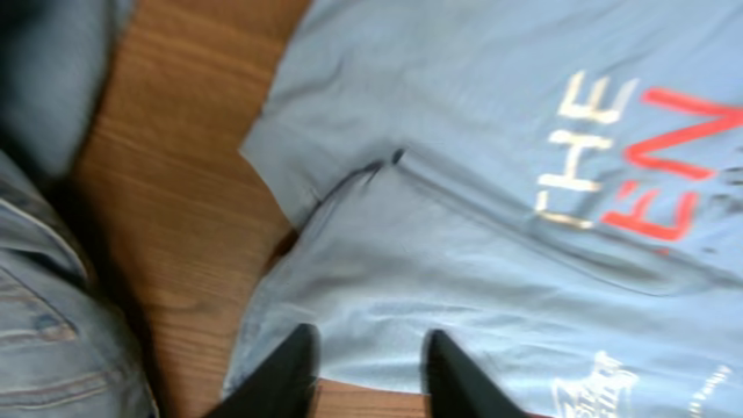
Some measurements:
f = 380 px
the T-shirt at (535, 237) left/right from fingers: 0.10 m to the right.
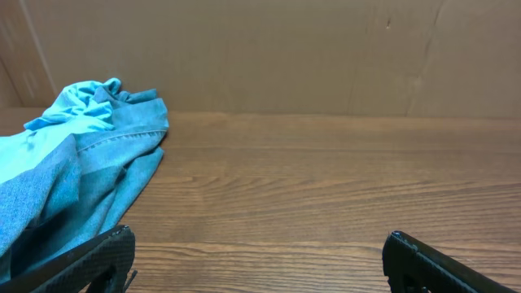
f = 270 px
the blue cloth at (67, 196) left/right from fingers: 0.18 m to the left.
